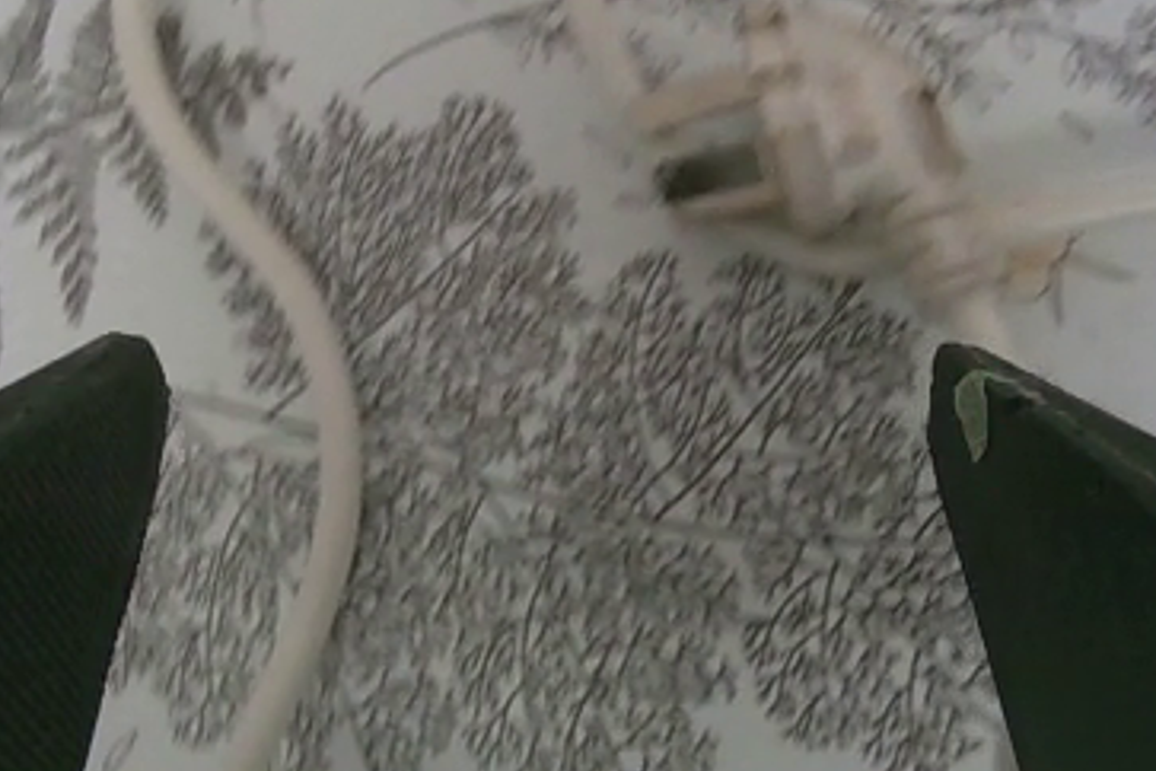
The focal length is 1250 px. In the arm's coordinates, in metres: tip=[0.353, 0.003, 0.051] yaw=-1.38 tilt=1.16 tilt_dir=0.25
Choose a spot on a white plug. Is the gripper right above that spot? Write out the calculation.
White plug: pixel (804, 148)
Spot straight below the gripper: (576, 410)
Error right in the image ≈ 0.034 m
Error up in the image ≈ 0.031 m
Image right, in the arm's axes = (cos(yaw), sin(yaw)) = (cos(-1.38), sin(-1.38)) = (0.190, -0.982)
Image up, in the arm's axes = (-sin(yaw), cos(yaw)) = (0.982, 0.190)
Move = error right × image right + error up × image up = 0.034 × (0.190, -0.982) + 0.031 × (0.982, 0.190) = (0.037, -0.027) m
Target = tip + move = (0.353, 0.003) + (0.037, -0.027) = (0.390, -0.024) m
Distance to move = √(0.037² + (-0.027)²) = 0.046 m
Lined up (within 0.02 m)? 0.046 ≥ 0.02, so no
